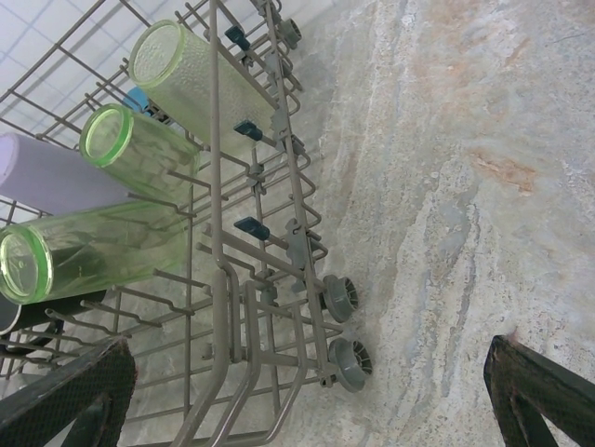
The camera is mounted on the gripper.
Q1. Rotating the image by a half turn, which half holds the translucent green tumbler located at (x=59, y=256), right or left?
A) right
B) left
A1. A) right

Q2. Relative to the gripper in the camera image, which side does the translucent green tumbler occupy, right or left?
A) right
B) left
A2. B) left

